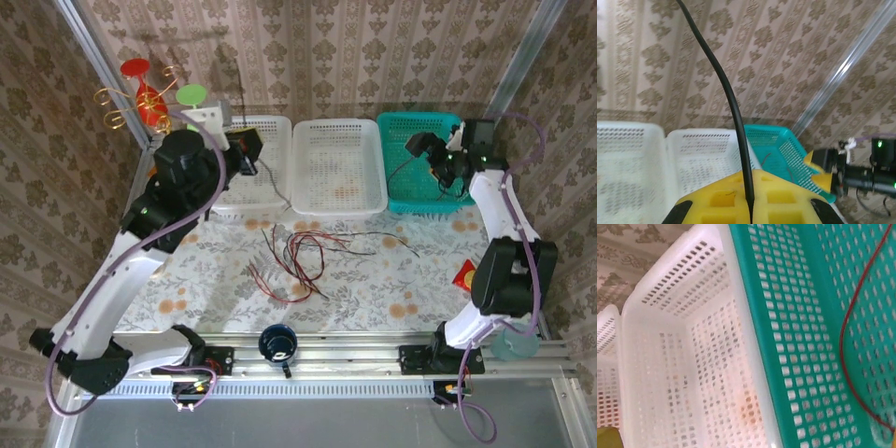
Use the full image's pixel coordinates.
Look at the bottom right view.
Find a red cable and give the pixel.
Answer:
(842, 330)

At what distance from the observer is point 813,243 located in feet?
1.051

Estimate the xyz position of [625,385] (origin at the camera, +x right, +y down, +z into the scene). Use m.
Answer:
(-0.180, 0.074, 0.410)

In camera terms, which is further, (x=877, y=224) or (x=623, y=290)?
(x=623, y=290)

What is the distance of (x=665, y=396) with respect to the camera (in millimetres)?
431

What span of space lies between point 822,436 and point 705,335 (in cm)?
27.0

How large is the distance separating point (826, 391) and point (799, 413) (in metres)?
0.044

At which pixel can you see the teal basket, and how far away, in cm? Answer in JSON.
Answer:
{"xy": [787, 377], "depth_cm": 23.3}

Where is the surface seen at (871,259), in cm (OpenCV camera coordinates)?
(12.8, -7.8, 27.1)

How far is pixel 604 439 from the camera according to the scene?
85 mm

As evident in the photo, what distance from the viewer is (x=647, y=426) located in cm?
40.1

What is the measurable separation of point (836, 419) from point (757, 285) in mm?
144

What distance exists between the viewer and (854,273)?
28.5 cm

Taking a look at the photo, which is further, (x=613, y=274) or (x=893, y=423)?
(x=613, y=274)

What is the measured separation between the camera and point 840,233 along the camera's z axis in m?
0.299

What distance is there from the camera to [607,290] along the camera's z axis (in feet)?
1.763

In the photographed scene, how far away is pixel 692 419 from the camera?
1.433ft

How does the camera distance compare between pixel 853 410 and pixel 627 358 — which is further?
pixel 627 358

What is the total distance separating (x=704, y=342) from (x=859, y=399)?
0.859 feet
